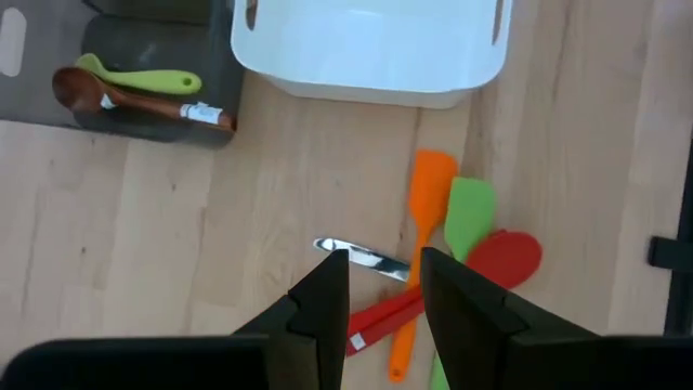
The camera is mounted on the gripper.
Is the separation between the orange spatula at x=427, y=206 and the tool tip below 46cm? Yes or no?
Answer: yes
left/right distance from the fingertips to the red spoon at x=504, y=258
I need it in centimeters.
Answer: right 11.6
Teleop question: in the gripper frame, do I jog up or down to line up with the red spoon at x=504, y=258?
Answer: down
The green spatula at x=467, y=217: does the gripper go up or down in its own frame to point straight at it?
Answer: down
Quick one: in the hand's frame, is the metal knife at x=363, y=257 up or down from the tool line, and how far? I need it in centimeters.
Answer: down 10.5
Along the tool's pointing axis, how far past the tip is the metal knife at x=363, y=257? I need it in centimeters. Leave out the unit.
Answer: 18.8
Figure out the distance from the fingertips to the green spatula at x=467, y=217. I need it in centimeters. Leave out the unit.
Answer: 19.8
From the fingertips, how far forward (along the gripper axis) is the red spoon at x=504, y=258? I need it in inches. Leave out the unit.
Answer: 6.2
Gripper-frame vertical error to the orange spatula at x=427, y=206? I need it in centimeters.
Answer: down 5.7
